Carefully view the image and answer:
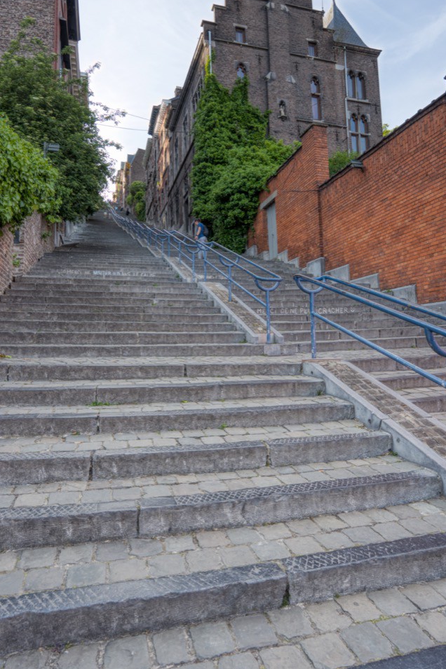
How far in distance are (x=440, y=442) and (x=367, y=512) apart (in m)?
1.04

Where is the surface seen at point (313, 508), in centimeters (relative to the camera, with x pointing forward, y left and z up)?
(294, -60, -117)

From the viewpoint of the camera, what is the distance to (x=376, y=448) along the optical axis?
147 inches

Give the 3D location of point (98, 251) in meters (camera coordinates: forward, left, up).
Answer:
(15.24, 4.57, 3.05)

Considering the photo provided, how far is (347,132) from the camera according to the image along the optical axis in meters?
24.5

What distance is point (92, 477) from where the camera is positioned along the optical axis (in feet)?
9.96

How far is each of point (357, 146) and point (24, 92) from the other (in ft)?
64.7

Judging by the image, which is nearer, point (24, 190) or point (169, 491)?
point (169, 491)

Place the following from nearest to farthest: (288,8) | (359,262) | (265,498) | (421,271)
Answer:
(265,498), (421,271), (359,262), (288,8)

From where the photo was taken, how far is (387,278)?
9.16 m

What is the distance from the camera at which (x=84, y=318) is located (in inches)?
268

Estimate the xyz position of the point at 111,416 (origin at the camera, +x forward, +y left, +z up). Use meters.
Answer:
(3.65, 0.97, -0.71)

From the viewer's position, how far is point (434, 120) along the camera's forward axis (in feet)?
25.6

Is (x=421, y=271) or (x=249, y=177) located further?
(x=249, y=177)

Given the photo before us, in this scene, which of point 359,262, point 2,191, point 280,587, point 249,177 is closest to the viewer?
point 280,587

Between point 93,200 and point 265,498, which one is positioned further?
point 93,200

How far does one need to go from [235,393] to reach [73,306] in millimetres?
3956

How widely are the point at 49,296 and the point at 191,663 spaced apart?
6.55m

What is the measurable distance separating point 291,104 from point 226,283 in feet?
55.3

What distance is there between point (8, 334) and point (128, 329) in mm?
1733

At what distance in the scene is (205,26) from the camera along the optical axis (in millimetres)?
21166

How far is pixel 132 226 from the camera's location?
2684cm

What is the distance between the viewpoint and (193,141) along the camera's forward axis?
22.2 meters
